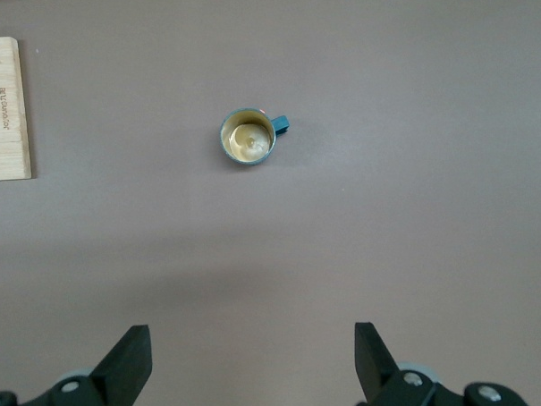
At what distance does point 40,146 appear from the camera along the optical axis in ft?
2.010

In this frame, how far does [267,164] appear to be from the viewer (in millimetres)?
608

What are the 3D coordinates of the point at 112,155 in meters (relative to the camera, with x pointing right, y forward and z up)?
(-0.279, 0.612, 0.084)

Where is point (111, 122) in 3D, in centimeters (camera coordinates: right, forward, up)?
(-27.9, 60.8, 14.2)

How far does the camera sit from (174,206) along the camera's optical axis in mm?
615

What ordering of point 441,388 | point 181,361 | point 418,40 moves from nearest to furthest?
point 441,388 → point 418,40 → point 181,361

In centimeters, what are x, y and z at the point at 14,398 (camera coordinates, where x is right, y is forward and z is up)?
(-7.6, 10.4, -5.8)

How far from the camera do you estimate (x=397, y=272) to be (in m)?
0.615

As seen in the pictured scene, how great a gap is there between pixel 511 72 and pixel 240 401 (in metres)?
0.761

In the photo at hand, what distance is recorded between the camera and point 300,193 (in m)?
0.610

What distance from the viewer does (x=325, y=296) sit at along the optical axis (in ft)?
2.034

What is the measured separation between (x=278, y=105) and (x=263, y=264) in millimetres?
281

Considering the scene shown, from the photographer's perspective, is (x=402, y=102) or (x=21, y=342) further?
(x=21, y=342)

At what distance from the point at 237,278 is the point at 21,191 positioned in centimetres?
41.4

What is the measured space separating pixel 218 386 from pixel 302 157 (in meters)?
0.445

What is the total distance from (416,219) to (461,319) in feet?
0.668

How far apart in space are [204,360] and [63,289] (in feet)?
0.939

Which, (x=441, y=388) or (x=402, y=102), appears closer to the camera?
(x=441, y=388)

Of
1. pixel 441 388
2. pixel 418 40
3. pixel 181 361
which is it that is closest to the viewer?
pixel 441 388

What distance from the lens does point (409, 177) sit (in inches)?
23.79

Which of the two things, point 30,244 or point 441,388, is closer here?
point 441,388

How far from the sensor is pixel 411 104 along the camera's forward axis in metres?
0.596

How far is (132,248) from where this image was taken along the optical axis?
0.621 metres
